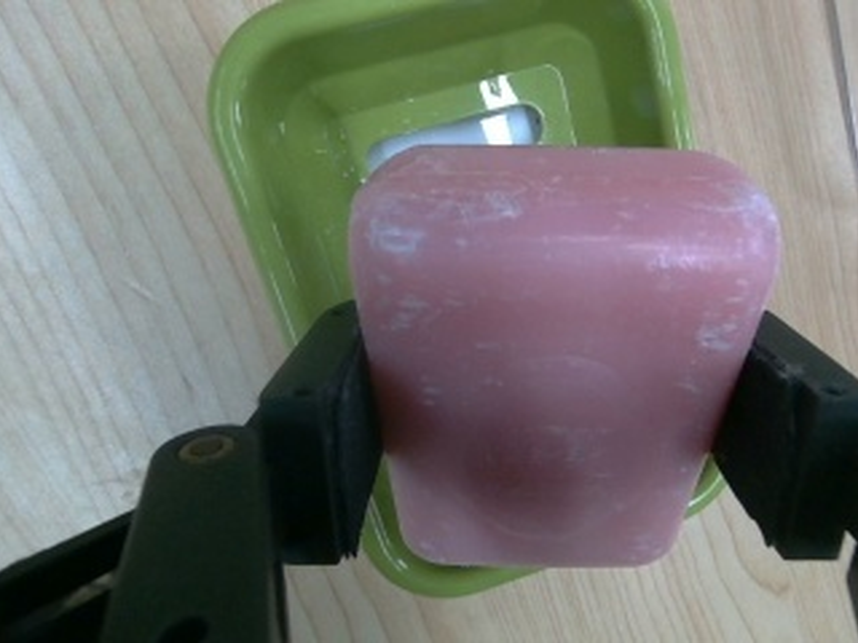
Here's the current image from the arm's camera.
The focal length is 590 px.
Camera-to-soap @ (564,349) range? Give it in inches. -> 2.7 inches
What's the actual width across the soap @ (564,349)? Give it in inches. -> 1.8 inches
